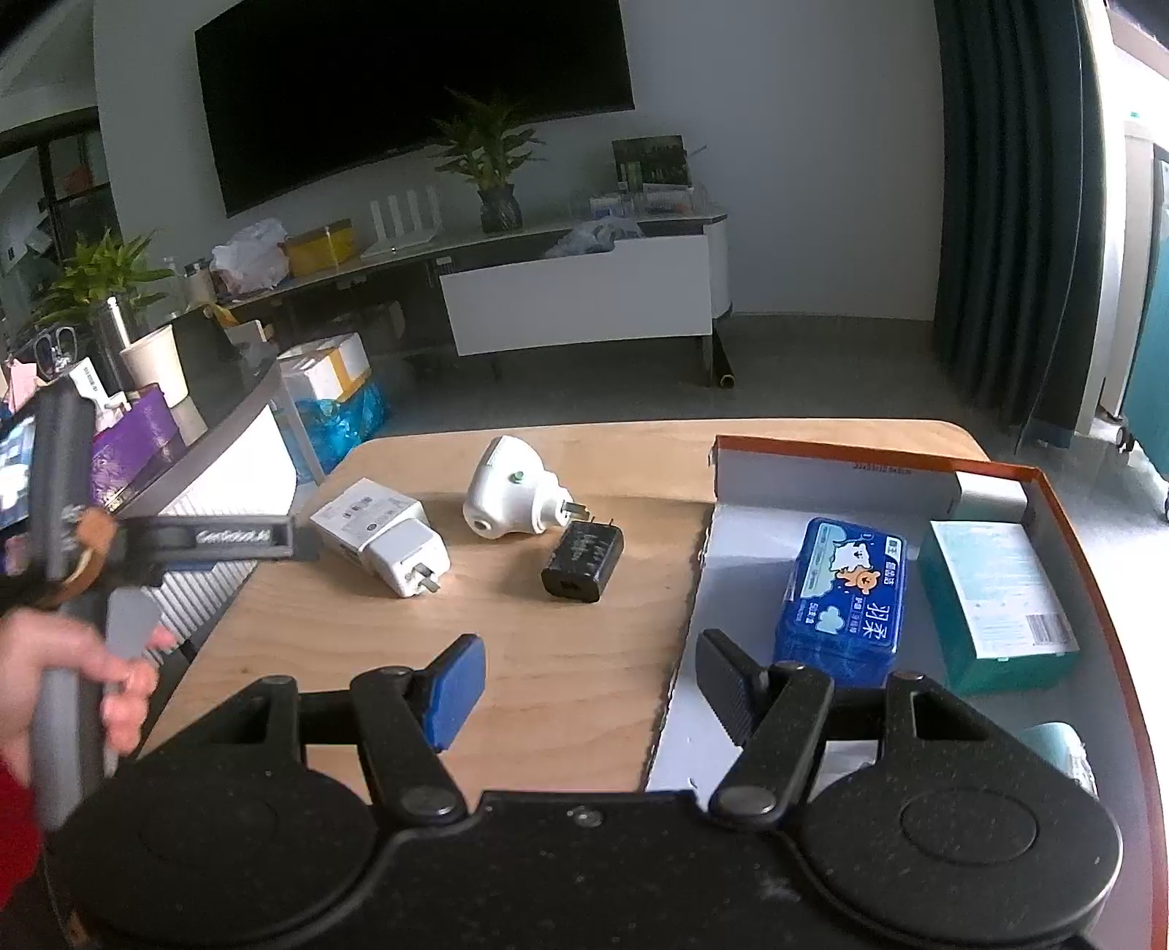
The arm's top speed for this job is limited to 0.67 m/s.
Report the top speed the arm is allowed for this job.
0.67 m/s
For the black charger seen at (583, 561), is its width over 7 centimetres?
Nope.
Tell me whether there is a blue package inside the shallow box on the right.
Yes, a blue package is lying in the shallow box.
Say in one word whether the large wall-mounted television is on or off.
off
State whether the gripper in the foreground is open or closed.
open
